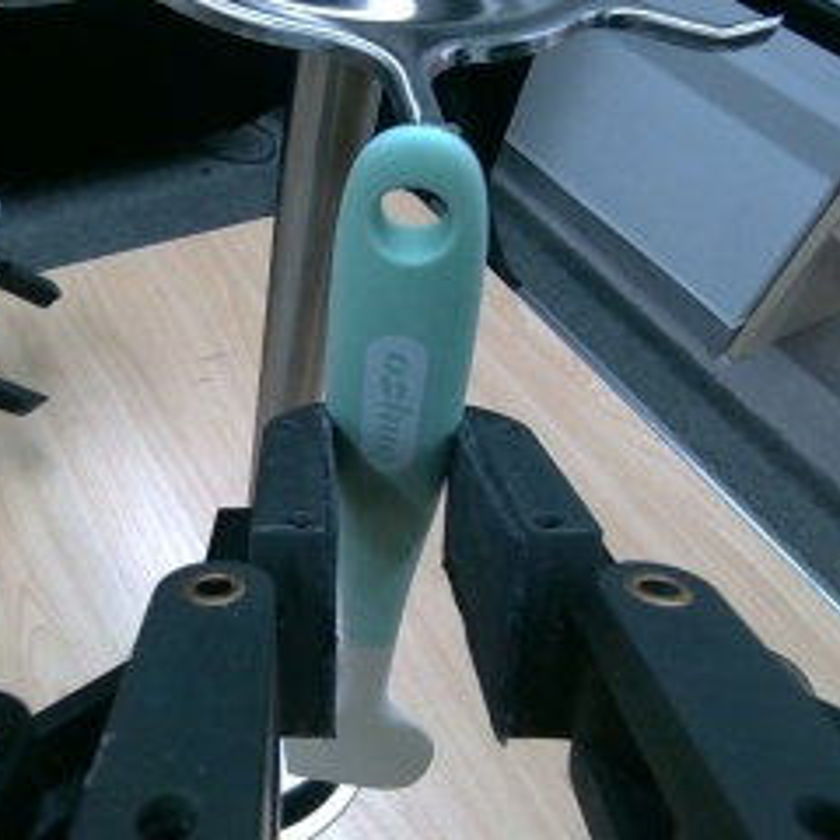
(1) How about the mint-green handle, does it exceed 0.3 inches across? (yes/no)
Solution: Yes
